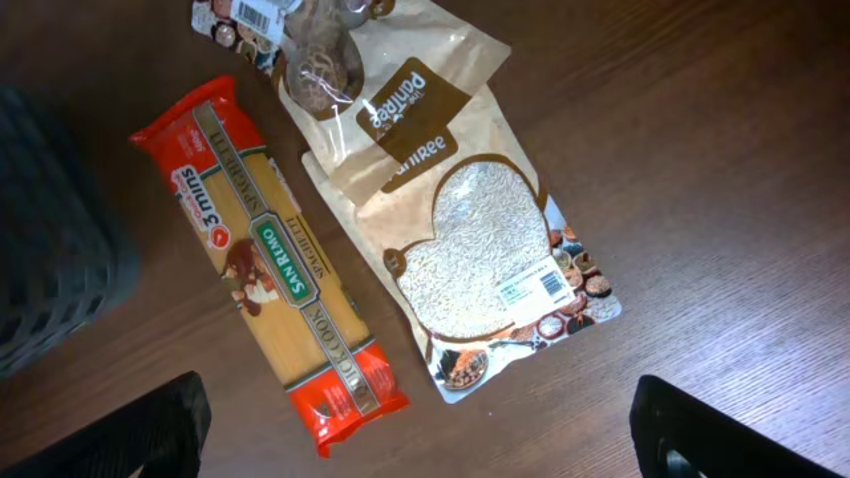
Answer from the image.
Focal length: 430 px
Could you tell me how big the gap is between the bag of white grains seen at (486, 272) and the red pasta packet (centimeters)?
2.0
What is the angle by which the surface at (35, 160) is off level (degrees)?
84
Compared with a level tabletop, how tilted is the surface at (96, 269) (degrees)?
82
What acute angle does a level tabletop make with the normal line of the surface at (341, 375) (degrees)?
71
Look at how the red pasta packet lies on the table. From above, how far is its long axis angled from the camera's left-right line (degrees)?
58
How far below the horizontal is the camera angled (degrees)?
83
